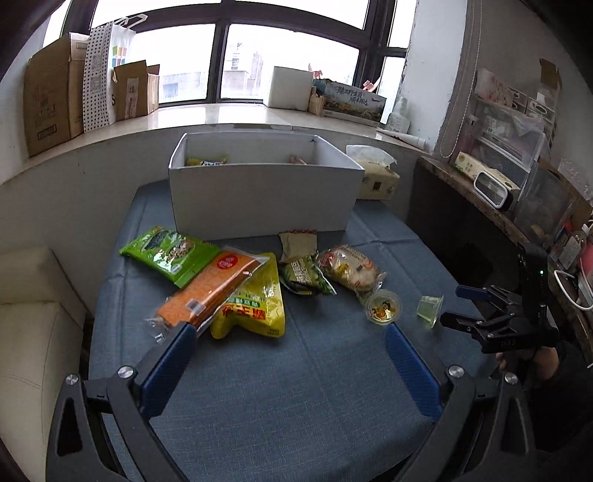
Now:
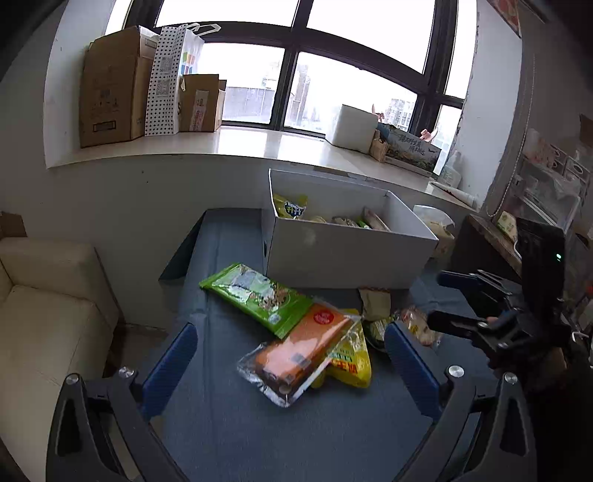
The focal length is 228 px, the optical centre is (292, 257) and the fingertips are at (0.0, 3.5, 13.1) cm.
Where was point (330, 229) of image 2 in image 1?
[231, 170]
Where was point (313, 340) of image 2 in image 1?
[212, 286]
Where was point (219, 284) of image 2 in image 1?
[134, 248]
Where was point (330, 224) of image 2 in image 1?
[231, 165]
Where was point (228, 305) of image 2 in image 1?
[143, 266]
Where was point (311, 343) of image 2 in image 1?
[209, 289]
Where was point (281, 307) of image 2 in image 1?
[185, 257]
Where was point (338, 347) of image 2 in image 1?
[241, 291]
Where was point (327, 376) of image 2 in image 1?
[234, 326]
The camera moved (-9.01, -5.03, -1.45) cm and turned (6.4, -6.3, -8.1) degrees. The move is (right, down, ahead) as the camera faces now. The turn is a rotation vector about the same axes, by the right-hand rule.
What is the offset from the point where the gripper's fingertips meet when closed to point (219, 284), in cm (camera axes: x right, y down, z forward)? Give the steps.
Same point in image 1: (134, 248)
Lens distortion: too large to triangulate
Estimated depth ≈ 30.9 cm
Right of the camera ≈ -10.4 cm
Down from the camera ≈ 3.9 cm
Offset = (right, down, depth) − fingertips = (-10.4, 3.9, 30.9) − (0.0, 3.5, 13.1) = (-10.4, 0.4, 17.8) cm
Between the fingers? no
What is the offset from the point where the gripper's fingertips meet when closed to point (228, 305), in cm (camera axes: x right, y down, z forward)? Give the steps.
Same point in image 1: (143, 266)
Lens distortion: too large to triangulate
Estimated depth ≈ 30.2 cm
Right of the camera ≈ -8.9 cm
Down from the camera ≈ 6.7 cm
Offset = (right, down, depth) − fingertips = (-8.9, 6.7, 30.2) − (0.0, 3.5, 13.1) = (-8.9, 3.2, 17.1) cm
Between the fingers? no
